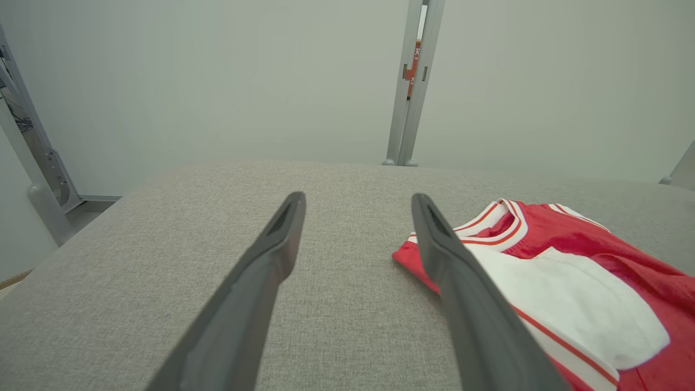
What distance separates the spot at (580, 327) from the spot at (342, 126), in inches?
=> 25.1 in
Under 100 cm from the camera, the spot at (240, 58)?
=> yes
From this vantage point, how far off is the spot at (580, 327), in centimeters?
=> 16.7 cm
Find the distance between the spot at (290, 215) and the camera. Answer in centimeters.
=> 9.1 cm
